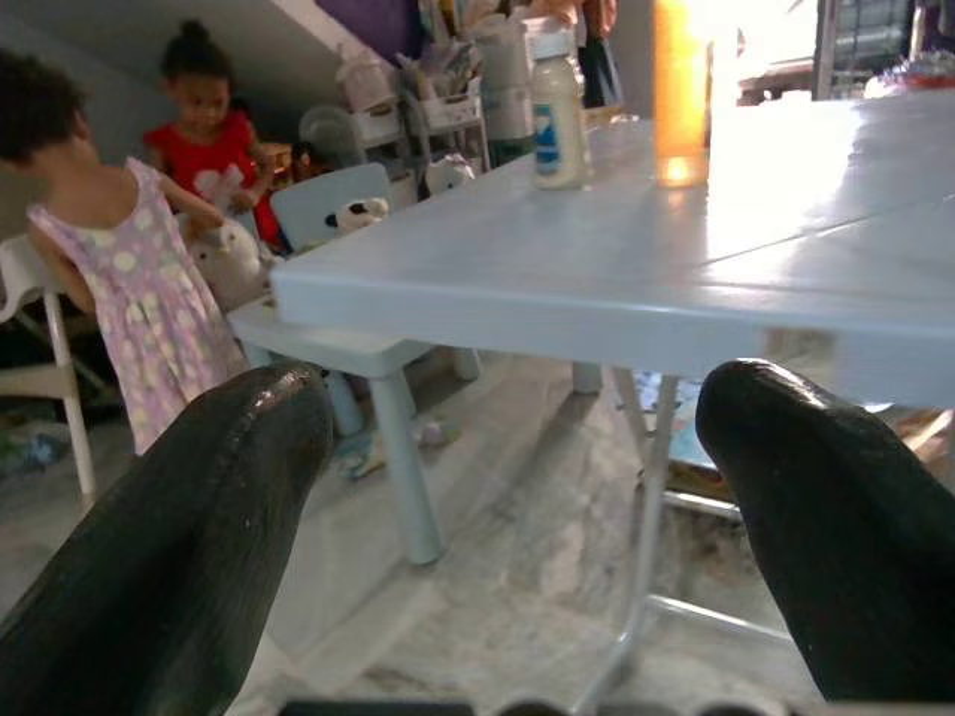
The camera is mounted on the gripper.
Query: Looking at the picture, what's the actual width of the white bottle seen at [561, 167]? A rough figure will do. Spell it out.
Result: Two inches.
